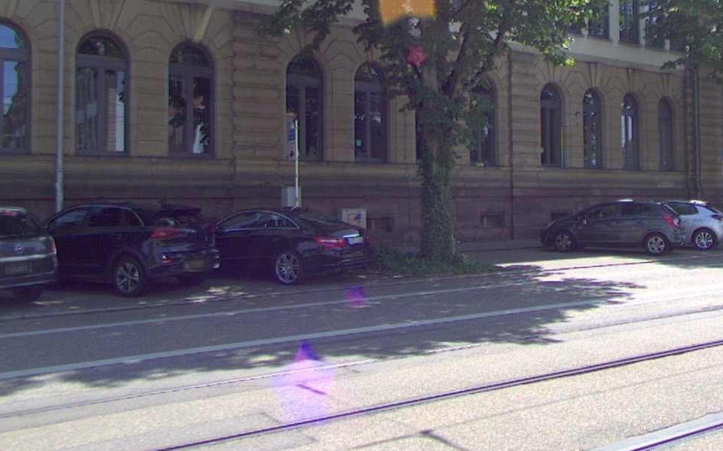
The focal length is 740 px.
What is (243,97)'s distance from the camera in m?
19.6

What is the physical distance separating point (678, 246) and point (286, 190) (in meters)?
10.5

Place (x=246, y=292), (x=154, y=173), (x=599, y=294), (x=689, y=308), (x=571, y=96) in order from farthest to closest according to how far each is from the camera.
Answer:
(x=571, y=96)
(x=154, y=173)
(x=246, y=292)
(x=599, y=294)
(x=689, y=308)

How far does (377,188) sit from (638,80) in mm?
13235

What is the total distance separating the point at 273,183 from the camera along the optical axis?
784 inches

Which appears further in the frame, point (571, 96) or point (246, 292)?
point (571, 96)

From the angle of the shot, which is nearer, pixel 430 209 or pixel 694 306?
pixel 694 306

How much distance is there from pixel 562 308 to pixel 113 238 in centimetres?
744

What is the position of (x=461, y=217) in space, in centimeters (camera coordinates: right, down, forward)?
(319, -27, 2372)

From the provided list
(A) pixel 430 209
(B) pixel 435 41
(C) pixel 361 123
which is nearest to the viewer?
(B) pixel 435 41

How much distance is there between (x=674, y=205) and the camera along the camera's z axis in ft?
65.9

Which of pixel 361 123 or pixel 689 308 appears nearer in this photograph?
pixel 689 308

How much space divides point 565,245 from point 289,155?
25.8 feet

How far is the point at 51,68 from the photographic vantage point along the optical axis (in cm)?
1721

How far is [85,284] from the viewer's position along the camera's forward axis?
12571 millimetres

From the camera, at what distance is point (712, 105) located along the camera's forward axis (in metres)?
31.0

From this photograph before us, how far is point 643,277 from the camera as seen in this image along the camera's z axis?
1258 centimetres

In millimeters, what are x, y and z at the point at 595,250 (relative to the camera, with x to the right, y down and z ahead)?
(5812, 579, 18371)

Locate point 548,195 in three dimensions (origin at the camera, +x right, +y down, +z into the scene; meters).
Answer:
(6.61, -1.02, 26.02)

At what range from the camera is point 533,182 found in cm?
2528

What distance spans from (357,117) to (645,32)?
43.0 feet

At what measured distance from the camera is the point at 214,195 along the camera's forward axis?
1930 cm

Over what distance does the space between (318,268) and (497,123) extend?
12233 millimetres
